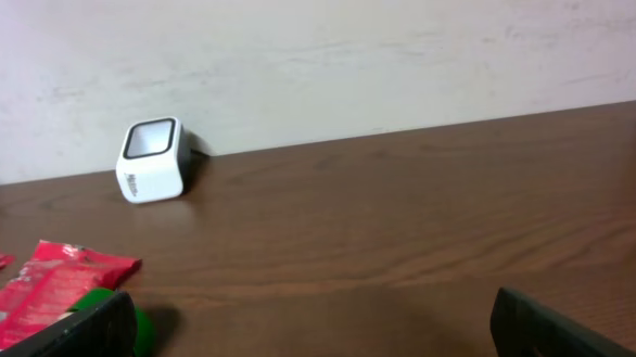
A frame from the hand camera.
Q: If this image were spun half a turn, would the gripper appear left of the package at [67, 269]?
A: yes
Q: Panning which way, right or left, would be sensible if you want the package centred in the shot?
A: left
